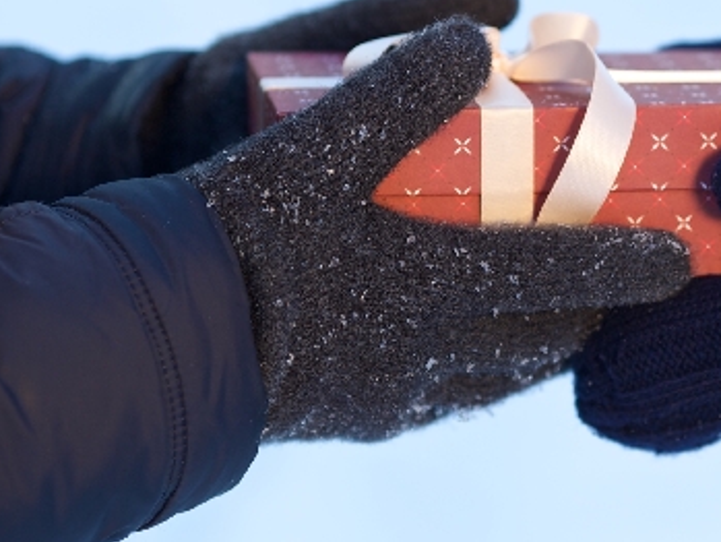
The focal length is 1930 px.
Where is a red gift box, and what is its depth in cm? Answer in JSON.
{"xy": [558, 116], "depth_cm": 69.7}
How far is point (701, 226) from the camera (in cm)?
72.9
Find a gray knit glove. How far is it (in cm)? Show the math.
Pixel: (397, 274)
Edge pixels: (182, 174), (587, 332)
Size in pixels = sqrt((587 - 182)^2 + (332 - 174)^2) = 435 px
Actual size: about 15.2 cm
Depth = focal length * actual size / size in pixels = 1930 * 15.2 / 435 = 67.4 cm
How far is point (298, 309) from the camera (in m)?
0.666
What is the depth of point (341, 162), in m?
0.662
